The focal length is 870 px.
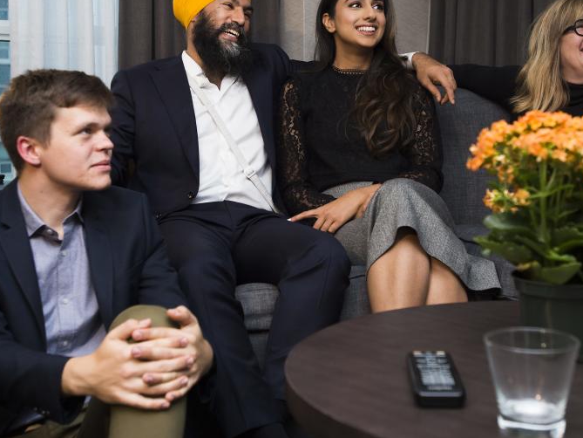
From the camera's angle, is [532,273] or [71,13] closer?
[532,273]

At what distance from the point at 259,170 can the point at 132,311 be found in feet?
4.20

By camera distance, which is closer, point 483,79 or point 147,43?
point 483,79

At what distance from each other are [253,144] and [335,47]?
504 millimetres

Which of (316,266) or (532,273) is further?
(316,266)

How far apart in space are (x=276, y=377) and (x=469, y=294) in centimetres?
57

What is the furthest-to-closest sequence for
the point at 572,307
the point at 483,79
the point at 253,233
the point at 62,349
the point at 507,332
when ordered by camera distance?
1. the point at 483,79
2. the point at 253,233
3. the point at 62,349
4. the point at 572,307
5. the point at 507,332

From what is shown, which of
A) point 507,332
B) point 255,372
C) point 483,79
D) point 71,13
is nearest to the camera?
point 507,332

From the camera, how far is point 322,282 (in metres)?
2.19

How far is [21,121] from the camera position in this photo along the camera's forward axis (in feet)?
5.29

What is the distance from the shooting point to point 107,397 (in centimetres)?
132

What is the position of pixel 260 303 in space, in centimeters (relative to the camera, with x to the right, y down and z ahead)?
(-8, 21, 223)

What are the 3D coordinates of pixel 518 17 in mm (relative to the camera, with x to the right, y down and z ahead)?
(1036, -922, 3931)

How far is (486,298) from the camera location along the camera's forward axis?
2.29 m

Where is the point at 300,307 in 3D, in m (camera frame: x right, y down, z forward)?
(0.02, 0.22, 2.15)

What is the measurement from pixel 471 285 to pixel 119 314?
108 centimetres

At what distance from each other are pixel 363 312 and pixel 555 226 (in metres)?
1.11

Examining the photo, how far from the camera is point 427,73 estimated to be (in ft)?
9.14

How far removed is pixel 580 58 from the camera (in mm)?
2755

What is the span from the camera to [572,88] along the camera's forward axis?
283 centimetres

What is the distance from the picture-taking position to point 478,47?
4.06 m

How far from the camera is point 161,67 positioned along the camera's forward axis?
8.87 ft

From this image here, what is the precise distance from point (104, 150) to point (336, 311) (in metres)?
0.83
